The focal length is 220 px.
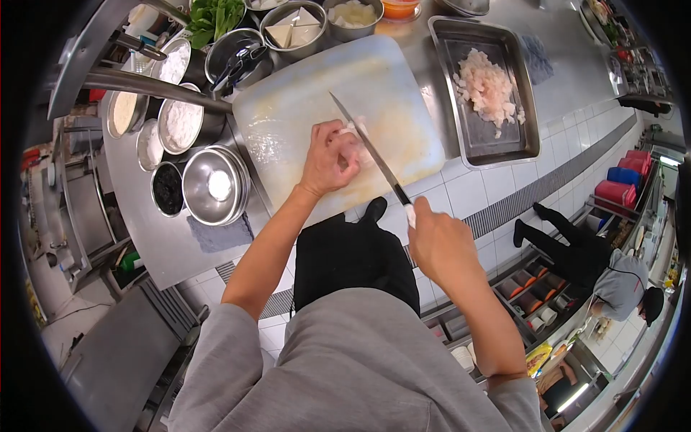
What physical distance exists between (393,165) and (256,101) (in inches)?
13.03

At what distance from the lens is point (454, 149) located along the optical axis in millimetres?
483

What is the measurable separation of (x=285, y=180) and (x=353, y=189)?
147mm

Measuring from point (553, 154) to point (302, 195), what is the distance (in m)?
2.02

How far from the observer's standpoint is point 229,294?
29.2cm

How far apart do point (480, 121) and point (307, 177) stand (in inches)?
17.09

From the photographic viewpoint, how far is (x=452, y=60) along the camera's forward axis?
408 millimetres

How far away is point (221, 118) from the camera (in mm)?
424

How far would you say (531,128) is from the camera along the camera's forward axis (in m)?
0.43

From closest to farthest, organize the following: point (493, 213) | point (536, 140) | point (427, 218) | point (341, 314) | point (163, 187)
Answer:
point (427, 218) < point (341, 314) < point (163, 187) < point (536, 140) < point (493, 213)

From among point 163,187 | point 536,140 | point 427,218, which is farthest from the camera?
point 536,140

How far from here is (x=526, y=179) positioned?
1324 millimetres

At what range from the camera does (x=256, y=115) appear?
40.9cm

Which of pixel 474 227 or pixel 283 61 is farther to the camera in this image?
pixel 474 227

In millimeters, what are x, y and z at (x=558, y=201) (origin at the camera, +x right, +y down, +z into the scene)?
(1819, -91, 1363)

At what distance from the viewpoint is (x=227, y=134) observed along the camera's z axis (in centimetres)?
44.7

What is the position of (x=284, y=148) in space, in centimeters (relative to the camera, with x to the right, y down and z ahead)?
(-14.8, -13.1, 43.2)

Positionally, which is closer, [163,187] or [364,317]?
[364,317]

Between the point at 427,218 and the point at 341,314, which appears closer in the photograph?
the point at 427,218

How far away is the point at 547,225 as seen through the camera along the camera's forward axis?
4.487 ft

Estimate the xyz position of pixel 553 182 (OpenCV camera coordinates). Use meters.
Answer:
(1.694, -0.252, 1.323)

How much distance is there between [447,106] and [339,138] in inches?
12.29

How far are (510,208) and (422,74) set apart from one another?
1451 mm
